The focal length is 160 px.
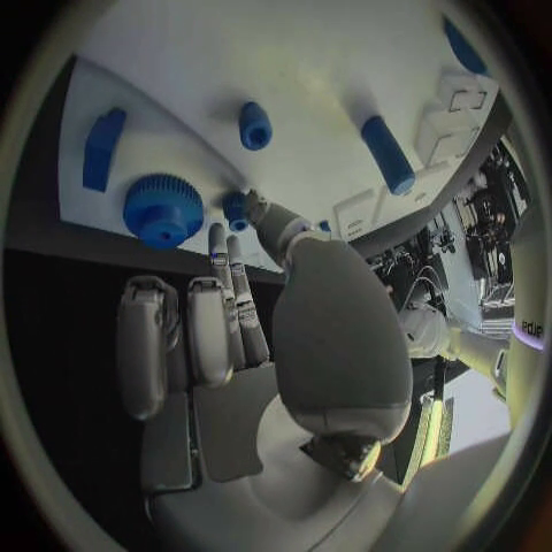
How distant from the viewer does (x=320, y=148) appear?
0.284 ft

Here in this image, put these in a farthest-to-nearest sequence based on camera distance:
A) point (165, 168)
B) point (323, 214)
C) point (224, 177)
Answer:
point (323, 214), point (224, 177), point (165, 168)

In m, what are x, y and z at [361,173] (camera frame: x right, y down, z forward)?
(0.085, -0.078, 0.121)

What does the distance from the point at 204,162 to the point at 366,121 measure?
0.331 feet

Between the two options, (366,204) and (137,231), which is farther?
(366,204)

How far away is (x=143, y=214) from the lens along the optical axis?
7.7 centimetres

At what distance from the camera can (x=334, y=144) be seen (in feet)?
0.272

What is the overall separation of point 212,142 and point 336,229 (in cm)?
20.9

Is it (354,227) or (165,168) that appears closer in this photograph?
(165,168)

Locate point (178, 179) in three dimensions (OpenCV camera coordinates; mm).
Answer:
(-60, -49, 81)

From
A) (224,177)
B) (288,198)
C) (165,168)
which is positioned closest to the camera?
(165,168)

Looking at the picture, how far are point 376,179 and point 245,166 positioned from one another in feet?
0.465

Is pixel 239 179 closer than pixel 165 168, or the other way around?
pixel 165 168

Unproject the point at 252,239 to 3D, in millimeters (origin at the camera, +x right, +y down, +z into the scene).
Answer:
(-25, -36, 188)

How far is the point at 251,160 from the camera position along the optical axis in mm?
86

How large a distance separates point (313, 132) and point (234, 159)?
4.8 cm

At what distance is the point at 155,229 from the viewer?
84 mm

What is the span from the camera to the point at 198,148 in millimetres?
70

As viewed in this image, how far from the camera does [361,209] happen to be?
0.174 m

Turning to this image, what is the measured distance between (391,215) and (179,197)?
0.309 meters

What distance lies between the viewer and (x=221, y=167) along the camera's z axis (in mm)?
87

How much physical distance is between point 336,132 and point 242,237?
13.2cm

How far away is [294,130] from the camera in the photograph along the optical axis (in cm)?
7.1
